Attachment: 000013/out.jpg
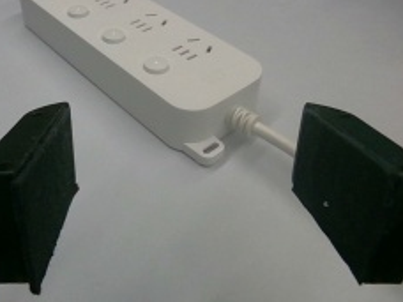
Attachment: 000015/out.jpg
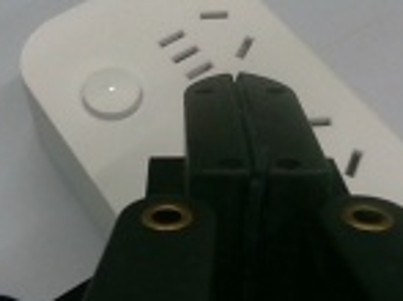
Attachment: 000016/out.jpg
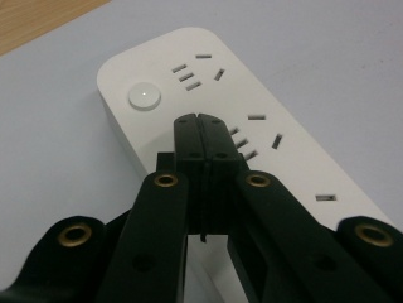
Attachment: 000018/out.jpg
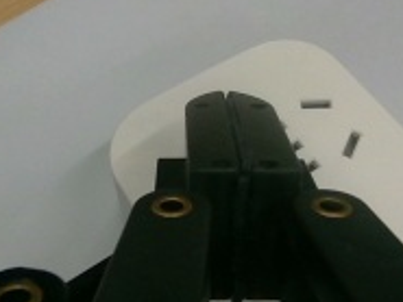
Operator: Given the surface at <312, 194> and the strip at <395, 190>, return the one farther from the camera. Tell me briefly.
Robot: The strip at <395, 190>, I'd say.
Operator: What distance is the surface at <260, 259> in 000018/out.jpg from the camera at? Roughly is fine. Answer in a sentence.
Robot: I'd say 0.08 metres.
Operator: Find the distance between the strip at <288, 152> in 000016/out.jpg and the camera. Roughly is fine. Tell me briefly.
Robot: 0.12 metres or so.
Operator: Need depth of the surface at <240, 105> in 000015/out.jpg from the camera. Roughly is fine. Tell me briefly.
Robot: 0.10 metres from the camera.
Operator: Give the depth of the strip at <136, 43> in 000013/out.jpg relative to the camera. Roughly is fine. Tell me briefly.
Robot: Roughly 0.24 metres.
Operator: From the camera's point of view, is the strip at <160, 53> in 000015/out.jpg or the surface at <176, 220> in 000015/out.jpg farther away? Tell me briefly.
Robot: The strip at <160, 53> in 000015/out.jpg.
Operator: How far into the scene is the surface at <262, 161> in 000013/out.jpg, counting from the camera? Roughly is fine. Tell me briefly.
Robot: Somewhere near 0.22 metres.
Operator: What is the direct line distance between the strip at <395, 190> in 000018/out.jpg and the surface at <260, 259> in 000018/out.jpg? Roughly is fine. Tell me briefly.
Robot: About 0.05 metres apart.
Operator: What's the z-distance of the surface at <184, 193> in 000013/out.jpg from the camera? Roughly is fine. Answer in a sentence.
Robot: It's about 0.20 metres away.
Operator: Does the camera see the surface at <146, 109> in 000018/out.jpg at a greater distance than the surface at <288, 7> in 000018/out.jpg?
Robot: no
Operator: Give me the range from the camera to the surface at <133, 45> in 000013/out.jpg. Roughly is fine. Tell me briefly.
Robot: 0.24 metres.
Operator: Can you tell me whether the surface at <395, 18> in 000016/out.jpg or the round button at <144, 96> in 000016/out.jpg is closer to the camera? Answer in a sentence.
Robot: I'd say the round button at <144, 96> in 000016/out.jpg.
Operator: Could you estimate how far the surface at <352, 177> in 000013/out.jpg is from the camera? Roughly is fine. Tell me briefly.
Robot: Roughly 0.09 metres.
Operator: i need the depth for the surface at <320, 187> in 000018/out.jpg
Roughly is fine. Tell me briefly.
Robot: 0.11 metres, roughly.
